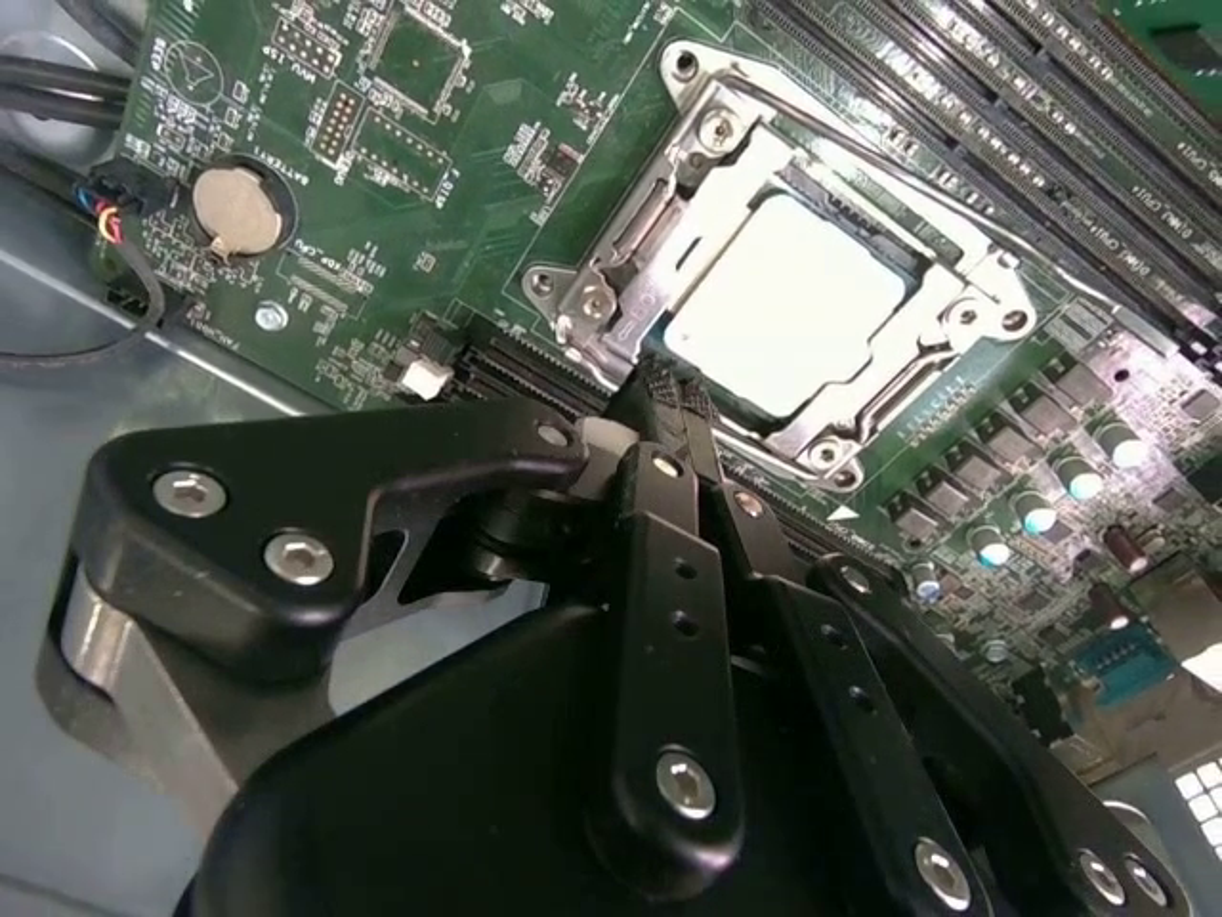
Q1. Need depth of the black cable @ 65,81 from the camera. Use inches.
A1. 6.7 in

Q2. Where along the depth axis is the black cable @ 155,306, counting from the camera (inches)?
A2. 6.8 in

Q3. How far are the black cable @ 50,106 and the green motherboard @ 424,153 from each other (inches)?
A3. 3.6 in

